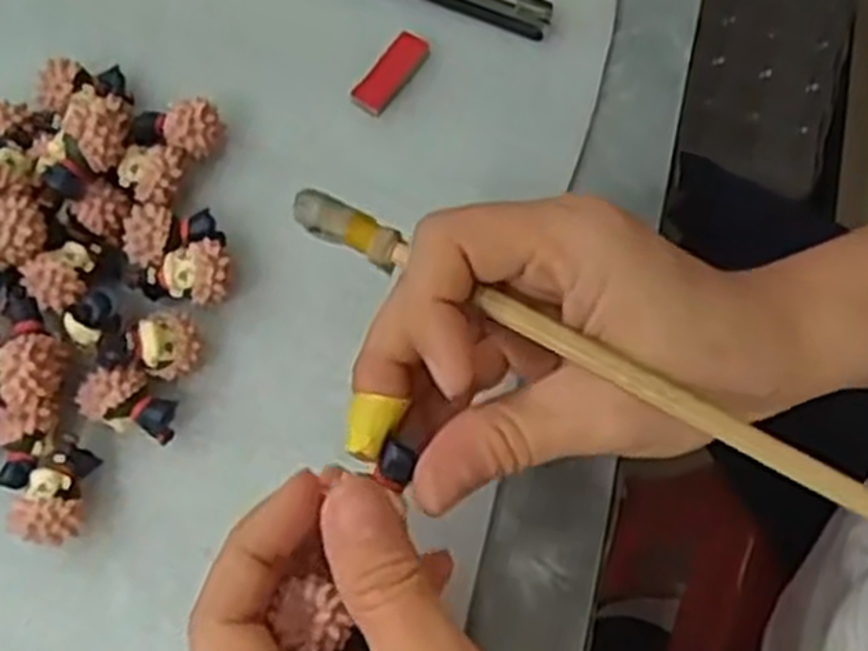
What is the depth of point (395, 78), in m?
0.366
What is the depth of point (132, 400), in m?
0.307
